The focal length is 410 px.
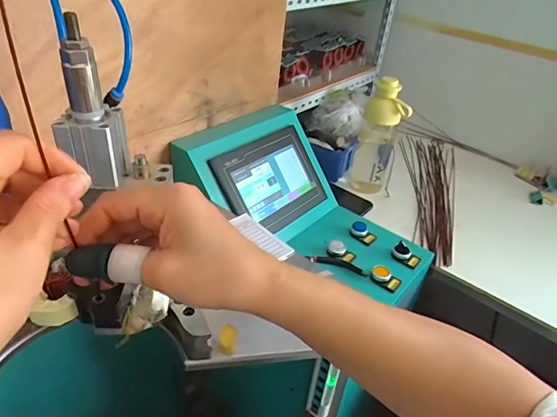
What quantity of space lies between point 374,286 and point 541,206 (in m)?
0.58

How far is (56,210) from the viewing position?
8.28 inches

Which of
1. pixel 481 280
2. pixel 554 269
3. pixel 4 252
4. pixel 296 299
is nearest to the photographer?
pixel 4 252

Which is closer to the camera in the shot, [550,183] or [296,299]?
[296,299]

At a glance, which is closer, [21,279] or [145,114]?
[21,279]

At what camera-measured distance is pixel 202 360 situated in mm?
390

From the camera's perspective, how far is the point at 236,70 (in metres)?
0.67

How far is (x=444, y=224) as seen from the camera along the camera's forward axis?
2.648 ft

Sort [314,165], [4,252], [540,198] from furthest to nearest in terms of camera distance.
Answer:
[540,198]
[314,165]
[4,252]

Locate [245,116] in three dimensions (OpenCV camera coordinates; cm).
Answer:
(-5.8, -16.5, 74.1)

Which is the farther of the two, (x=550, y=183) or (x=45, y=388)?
(x=550, y=183)

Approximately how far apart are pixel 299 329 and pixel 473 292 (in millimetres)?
531

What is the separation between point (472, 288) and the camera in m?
0.69

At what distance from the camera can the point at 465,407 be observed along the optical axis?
293 millimetres

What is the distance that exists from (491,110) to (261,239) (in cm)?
88.5

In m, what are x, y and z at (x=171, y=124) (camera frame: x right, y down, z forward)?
(-0.159, -0.124, 0.617)

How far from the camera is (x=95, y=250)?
0.25m

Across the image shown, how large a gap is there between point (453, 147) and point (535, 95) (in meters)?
0.25

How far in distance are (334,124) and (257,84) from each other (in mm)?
266

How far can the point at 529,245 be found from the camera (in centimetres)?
105.9

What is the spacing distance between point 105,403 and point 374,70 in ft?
3.34

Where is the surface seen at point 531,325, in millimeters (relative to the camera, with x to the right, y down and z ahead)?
(402, 186, 658)

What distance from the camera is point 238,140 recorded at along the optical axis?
670 millimetres
